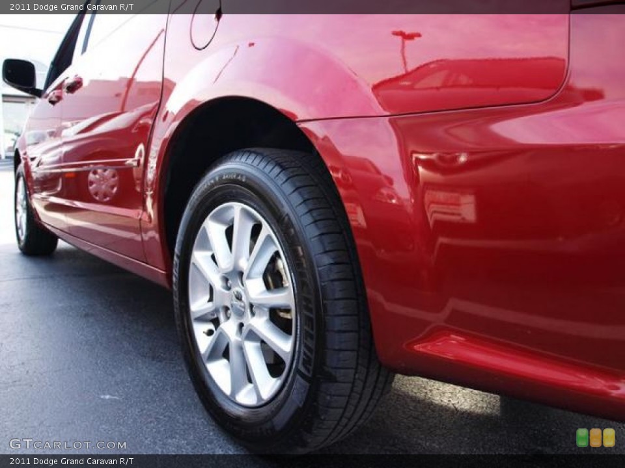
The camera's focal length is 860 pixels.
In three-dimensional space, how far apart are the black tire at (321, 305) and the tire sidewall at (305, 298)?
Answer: The black tire at (321, 305) and the tire sidewall at (305, 298) are 0.05 meters apart.
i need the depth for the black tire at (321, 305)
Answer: The camera depth at the black tire at (321, 305) is 1.78 meters.
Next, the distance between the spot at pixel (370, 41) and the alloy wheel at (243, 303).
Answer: Taking depth into account, the spot at pixel (370, 41) and the alloy wheel at (243, 303) are 0.69 meters apart.
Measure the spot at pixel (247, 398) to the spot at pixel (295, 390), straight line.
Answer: The vector from the spot at pixel (247, 398) to the spot at pixel (295, 390) has a length of 0.20 meters.
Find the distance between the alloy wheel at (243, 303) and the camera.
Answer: The alloy wheel at (243, 303) lies at roughly 2.01 meters from the camera.
